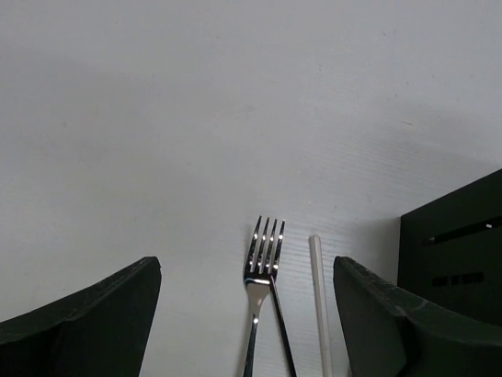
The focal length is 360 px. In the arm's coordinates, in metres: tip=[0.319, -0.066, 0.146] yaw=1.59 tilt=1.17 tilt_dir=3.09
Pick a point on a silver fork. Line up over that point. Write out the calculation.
Silver fork: pixel (260, 268)
Spot straight below the gripper: (224, 294)
Gap right in the image: about 0.028 m
Gap up in the image: about 0.019 m
Image right, in the arm's axes = (cos(yaw), sin(yaw)) = (cos(1.59), sin(1.59)) = (-0.019, 1.000)
Image up, in the arm's axes = (-sin(yaw), cos(yaw)) = (-1.000, -0.019)
Move = gap right * image right + gap up * image up = 0.028 * (-0.019, 1.000) + 0.019 * (-1.000, -0.019) = (-0.020, 0.028) m
New position = tip + move = (0.319, -0.066) + (-0.020, 0.028) = (0.299, -0.038) m
Distance to move = sqrt((-0.020)^2 + 0.028^2) = 0.034 m
Lined up before the move (within 0.02 m)? 0.034 >= 0.02, so no
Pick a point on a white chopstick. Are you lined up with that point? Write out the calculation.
White chopstick: pixel (313, 241)
Spot straight below the gripper: (224, 294)
Gap right in the image: about 0.073 m
Gap up in the image: about 0.043 m
Image right, in the arm's axes = (cos(yaw), sin(yaw)) = (cos(1.59), sin(1.59)) = (-0.019, 1.000)
Image up, in the arm's axes = (-sin(yaw), cos(yaw)) = (-1.000, -0.019)
Move = gap right * image right + gap up * image up = 0.073 * (-0.019, 1.000) + 0.043 * (-1.000, -0.019) = (-0.044, 0.072) m
New position = tip + move = (0.319, -0.066) + (-0.044, 0.072) = (0.275, 0.006) m
Distance to move = sqrt((-0.044)^2 + 0.072^2) = 0.084 m
Lined up (within 0.02 m)? 0.084 >= 0.02, so no
